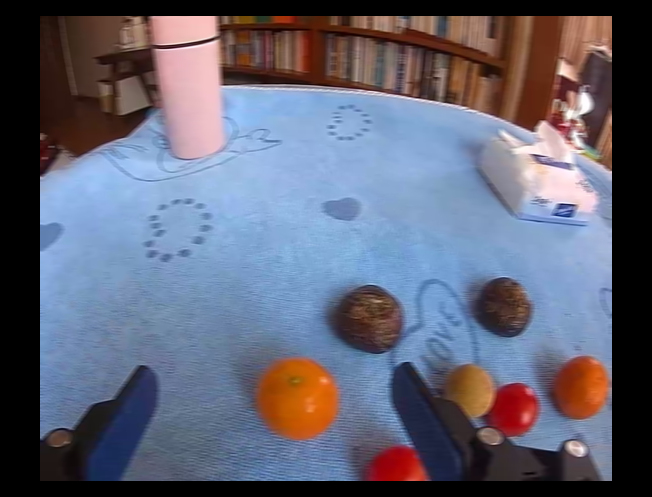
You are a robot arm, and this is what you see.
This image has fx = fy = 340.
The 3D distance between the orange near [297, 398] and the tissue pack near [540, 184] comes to 29.4 centimetres.
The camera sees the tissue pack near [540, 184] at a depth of 27.3 centimetres.
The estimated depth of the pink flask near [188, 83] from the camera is 27.2 centimetres.
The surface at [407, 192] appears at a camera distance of 29.6 centimetres.
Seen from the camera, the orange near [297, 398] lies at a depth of 12.0 centimetres.
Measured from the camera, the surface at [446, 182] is 31.9 centimetres away.
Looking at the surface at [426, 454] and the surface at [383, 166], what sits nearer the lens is the surface at [426, 454].
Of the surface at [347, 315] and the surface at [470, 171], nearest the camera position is the surface at [347, 315].
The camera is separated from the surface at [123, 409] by 7.2 centimetres.
